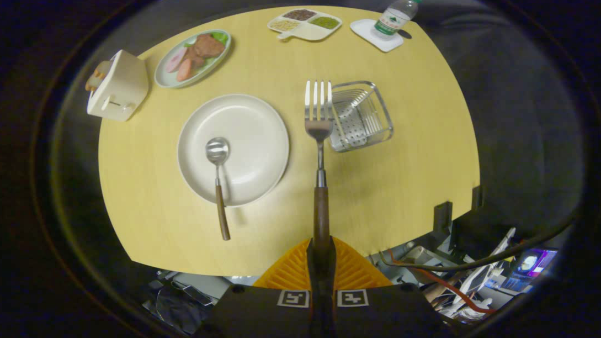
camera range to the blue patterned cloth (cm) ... no blue patterned cloth in this image
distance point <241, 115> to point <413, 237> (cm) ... 45.3
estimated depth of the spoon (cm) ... 27.8
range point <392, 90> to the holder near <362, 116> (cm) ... 11.7
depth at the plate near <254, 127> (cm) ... 29.9
